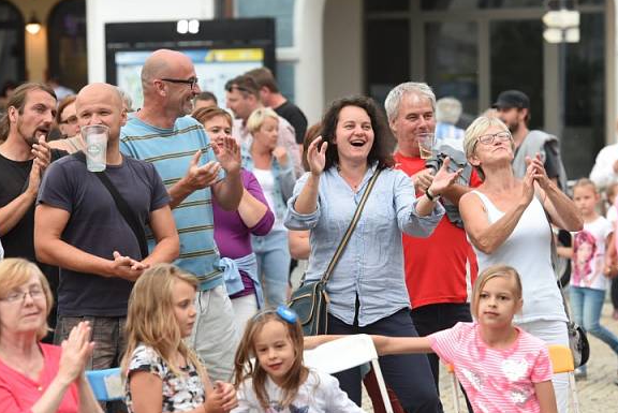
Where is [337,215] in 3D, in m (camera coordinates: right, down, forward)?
(0.12, 0.04, 13.32)

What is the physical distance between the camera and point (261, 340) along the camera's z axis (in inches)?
465

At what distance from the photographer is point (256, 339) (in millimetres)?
11865

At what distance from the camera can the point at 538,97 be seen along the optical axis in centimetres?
4309

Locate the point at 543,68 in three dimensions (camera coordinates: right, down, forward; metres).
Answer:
(3.12, -1.84, 43.00)

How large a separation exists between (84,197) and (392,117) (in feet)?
7.62

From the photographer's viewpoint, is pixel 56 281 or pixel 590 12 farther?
pixel 590 12

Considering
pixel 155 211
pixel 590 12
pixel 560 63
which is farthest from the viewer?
pixel 590 12

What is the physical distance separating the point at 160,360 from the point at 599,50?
3067cm

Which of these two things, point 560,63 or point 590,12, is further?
point 590,12

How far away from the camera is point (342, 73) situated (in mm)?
43665

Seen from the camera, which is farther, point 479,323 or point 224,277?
point 224,277

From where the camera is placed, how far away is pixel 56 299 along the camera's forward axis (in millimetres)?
14930

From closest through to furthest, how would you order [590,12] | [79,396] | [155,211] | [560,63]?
[79,396]
[155,211]
[560,63]
[590,12]

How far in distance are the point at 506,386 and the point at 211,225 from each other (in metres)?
1.95

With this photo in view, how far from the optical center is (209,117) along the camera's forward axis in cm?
1571

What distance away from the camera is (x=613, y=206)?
2951 cm

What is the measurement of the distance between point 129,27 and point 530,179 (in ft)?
69.8

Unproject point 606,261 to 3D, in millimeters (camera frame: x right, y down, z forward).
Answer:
(2240, 412, 24321)

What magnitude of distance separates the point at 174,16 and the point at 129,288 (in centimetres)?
2323

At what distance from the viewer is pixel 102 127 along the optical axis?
40.5 feet

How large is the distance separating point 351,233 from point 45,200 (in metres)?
1.39

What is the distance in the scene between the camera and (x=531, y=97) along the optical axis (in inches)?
1697
